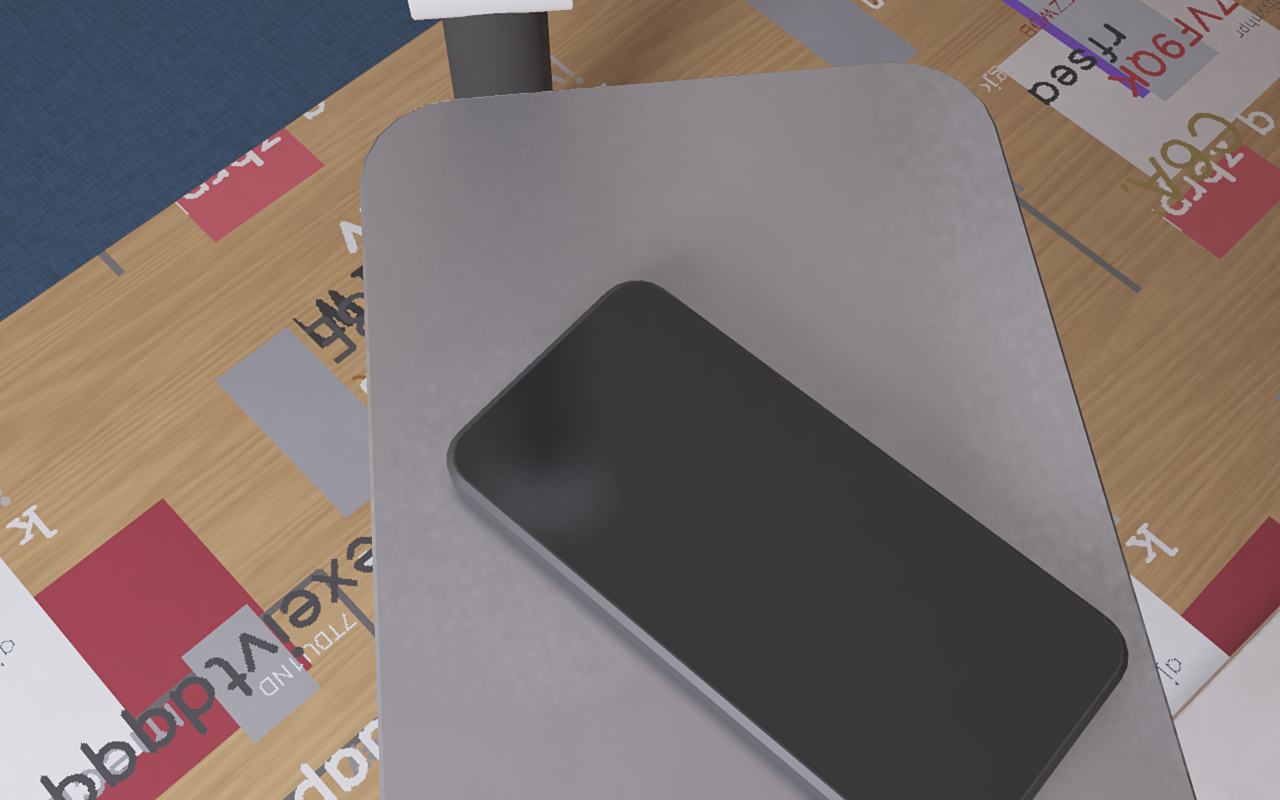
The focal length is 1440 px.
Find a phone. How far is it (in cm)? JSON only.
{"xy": [785, 562], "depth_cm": 31.1}
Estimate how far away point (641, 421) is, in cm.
32.7
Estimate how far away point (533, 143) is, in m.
0.38
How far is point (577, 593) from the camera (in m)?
0.31
